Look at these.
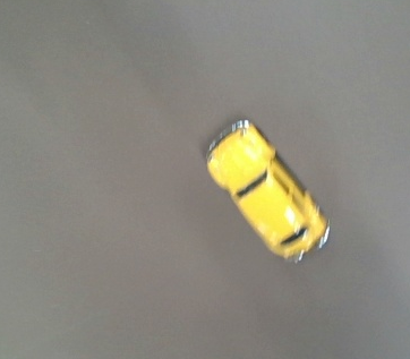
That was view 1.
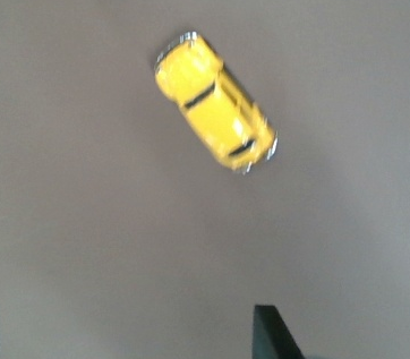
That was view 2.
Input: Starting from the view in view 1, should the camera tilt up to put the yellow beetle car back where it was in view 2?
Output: No.
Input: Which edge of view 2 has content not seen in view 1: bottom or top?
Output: Bottom.
